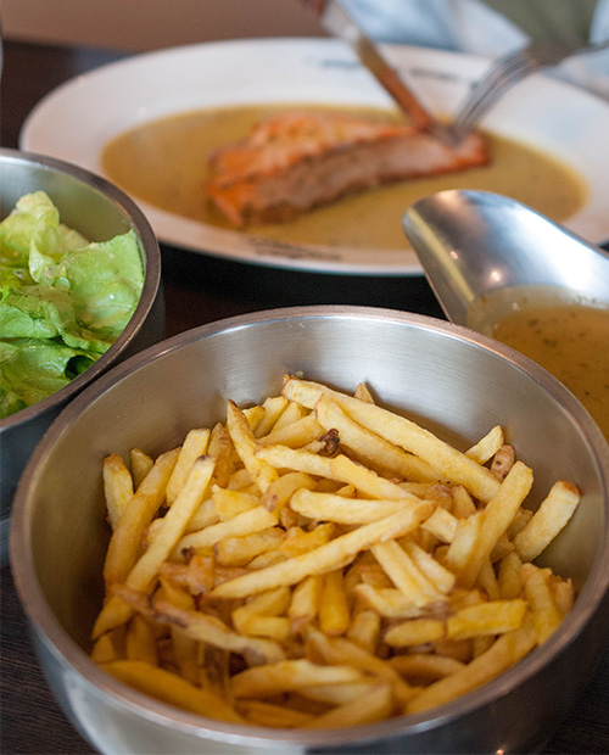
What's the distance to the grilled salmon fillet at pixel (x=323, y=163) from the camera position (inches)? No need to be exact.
roughly 24 inches
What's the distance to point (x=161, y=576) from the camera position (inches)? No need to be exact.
roughly 15 inches
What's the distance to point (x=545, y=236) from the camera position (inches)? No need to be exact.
roughly 19 inches
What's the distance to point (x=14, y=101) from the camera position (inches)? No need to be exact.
roughly 25 inches
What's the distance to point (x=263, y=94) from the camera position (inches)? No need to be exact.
roughly 27 inches
